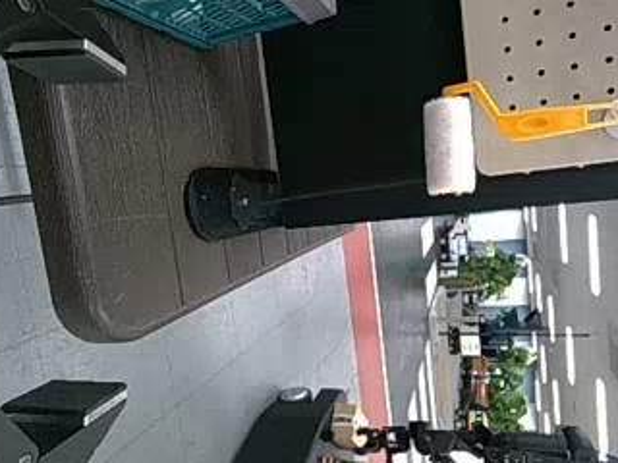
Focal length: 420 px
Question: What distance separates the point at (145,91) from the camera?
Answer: 33.6 cm

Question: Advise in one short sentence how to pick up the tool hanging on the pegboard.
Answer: Grip it by its handle and lift it gently off its hook.

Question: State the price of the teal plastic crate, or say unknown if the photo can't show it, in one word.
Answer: Unknown

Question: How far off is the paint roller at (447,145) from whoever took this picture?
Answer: 31.7 cm

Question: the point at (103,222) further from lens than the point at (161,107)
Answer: no

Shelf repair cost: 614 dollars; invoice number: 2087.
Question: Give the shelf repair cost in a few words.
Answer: 614 dollars

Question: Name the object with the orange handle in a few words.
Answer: A paint roller

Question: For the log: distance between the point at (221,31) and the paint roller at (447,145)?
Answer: 22.2 cm

